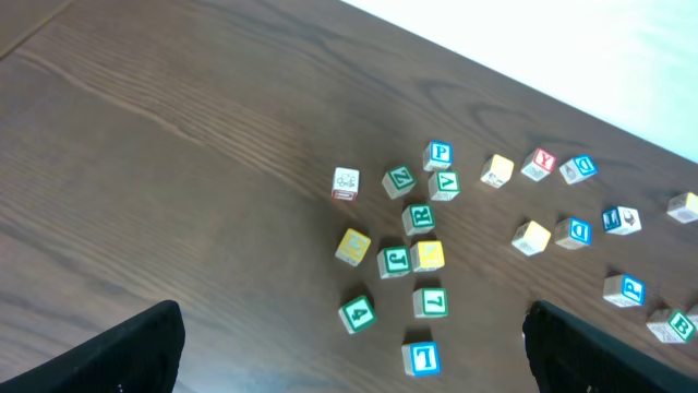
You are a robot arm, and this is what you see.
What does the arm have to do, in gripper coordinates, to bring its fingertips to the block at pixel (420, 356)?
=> right: 7.4 centimetres, down: 24.5 centimetres, forward: 19.2 centimetres
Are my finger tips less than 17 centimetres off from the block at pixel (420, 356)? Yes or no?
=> no
